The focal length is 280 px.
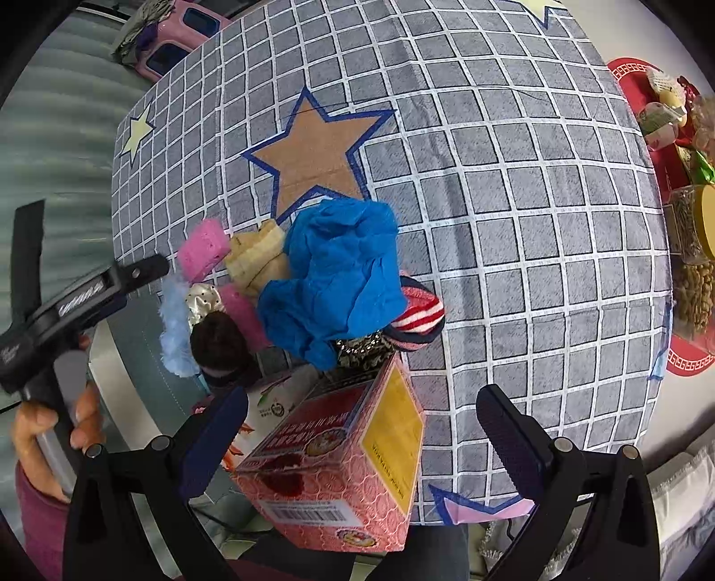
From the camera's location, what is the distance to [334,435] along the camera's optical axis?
0.127 m

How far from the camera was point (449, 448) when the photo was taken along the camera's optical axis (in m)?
0.236

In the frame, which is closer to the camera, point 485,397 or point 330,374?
point 485,397

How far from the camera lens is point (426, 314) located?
19.0 centimetres

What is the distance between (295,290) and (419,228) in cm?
11.7

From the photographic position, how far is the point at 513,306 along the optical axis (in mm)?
202

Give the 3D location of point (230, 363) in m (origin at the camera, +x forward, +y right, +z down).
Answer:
(0.194, -0.100, 0.045)

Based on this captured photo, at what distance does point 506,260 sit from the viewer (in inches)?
7.80

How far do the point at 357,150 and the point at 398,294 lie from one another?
13.8cm

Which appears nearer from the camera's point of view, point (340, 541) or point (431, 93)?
point (340, 541)

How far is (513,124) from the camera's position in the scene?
171 millimetres

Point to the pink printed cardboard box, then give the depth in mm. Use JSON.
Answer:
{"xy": [339, 461], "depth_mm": 103}

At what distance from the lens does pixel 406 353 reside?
0.772 feet

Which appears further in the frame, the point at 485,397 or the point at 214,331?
the point at 214,331

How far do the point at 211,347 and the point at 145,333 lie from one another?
0.571ft

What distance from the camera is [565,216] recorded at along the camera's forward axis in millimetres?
175

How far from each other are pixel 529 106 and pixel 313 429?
0.304 metres

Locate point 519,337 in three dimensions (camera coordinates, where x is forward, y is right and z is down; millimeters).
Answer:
(205, 135, 27)
